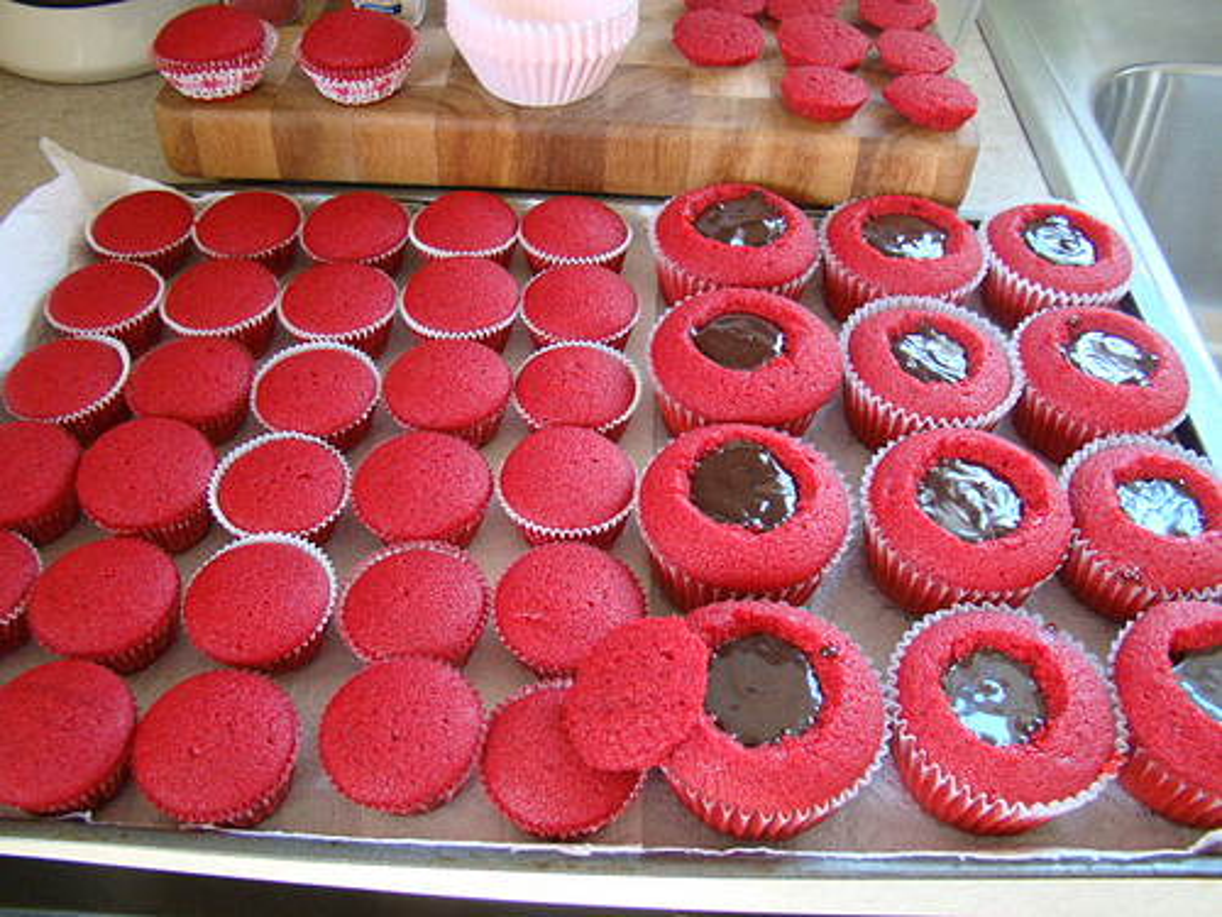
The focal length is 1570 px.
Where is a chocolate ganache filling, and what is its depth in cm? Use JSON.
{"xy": [761, 690], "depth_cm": 45.7}
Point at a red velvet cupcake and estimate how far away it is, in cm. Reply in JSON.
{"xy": [778, 722], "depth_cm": 45.1}
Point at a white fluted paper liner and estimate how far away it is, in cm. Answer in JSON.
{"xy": [959, 791], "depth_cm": 45.0}
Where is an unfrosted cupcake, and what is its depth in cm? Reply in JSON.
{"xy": [1000, 720], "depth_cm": 45.7}
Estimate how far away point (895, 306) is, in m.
0.59
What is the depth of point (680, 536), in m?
0.50
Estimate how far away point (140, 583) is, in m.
0.50
